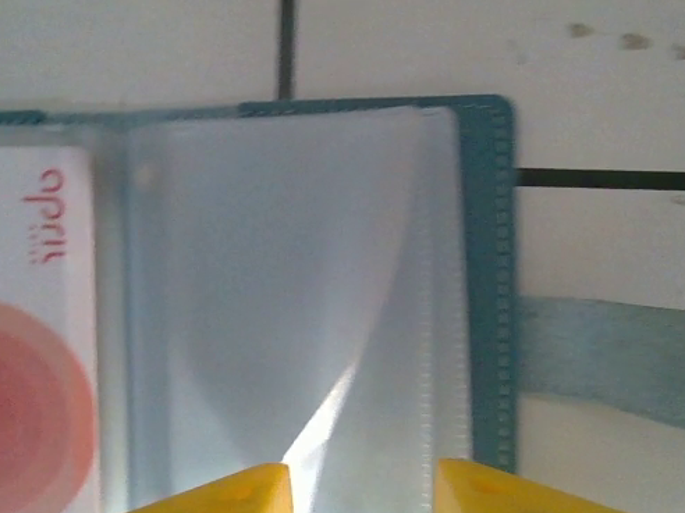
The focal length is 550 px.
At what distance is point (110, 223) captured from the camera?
11.9 cm

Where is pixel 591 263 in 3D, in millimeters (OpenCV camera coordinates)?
(54, 2, 118)

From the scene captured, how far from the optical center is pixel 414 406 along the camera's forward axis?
0.374 feet

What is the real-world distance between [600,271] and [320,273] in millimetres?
60

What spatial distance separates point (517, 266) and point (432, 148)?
0.103 ft

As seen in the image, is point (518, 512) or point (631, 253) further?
point (631, 253)

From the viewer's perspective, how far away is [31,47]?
128 millimetres

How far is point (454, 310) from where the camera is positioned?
11.7cm

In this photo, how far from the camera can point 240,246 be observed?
0.383 ft

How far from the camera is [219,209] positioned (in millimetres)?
118

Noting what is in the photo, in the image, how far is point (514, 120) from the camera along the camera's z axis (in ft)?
0.392

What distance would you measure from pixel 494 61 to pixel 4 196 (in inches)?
4.33

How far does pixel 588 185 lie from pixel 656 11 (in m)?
0.039

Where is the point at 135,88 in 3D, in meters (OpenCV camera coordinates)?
(-0.047, -0.038, 0.126)

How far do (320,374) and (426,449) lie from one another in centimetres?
2.8

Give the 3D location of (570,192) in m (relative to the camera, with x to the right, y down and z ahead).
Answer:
(0.049, -0.014, 0.118)

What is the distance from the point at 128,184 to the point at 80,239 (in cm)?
1.6

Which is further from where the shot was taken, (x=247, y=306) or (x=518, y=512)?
(x=247, y=306)

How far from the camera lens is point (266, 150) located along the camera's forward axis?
120mm

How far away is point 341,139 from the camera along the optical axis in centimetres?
12.1
